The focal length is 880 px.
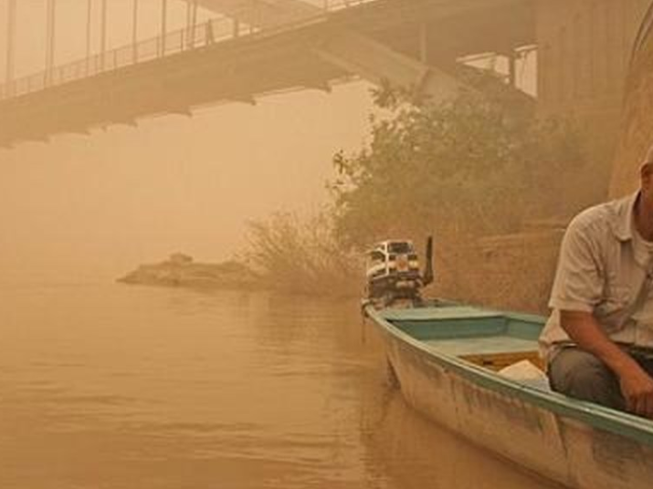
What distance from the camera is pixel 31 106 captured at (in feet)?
128

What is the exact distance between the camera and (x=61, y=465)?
4968mm

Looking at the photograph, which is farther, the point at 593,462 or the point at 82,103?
the point at 82,103

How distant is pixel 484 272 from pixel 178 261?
15.7 meters

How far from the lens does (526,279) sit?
48.2ft

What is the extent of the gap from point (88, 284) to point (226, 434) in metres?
23.8

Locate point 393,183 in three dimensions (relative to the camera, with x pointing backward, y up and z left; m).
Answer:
(-20.11, 1.38, -1.51)

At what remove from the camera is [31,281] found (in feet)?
96.4

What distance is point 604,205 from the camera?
368 centimetres

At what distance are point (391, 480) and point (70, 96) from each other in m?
34.7

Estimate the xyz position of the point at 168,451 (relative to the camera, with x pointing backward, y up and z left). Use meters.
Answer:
(-5.38, -1.27, 0.97)

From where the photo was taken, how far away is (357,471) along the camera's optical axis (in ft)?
16.6

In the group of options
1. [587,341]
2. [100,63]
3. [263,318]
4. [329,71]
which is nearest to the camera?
[587,341]

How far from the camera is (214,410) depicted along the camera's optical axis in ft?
22.3

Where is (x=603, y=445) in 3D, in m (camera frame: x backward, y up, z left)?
(-3.71, -0.83, -1.14)

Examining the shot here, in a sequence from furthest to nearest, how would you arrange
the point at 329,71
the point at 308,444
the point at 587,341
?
the point at 329,71 > the point at 308,444 > the point at 587,341

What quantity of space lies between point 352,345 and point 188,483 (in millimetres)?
7260

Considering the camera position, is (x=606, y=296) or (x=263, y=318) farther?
(x=263, y=318)

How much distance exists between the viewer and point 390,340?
709cm

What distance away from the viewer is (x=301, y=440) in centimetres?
582

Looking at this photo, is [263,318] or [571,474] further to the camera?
[263,318]

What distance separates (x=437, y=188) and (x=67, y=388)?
40.7 ft

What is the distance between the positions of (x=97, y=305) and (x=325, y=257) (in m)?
6.57
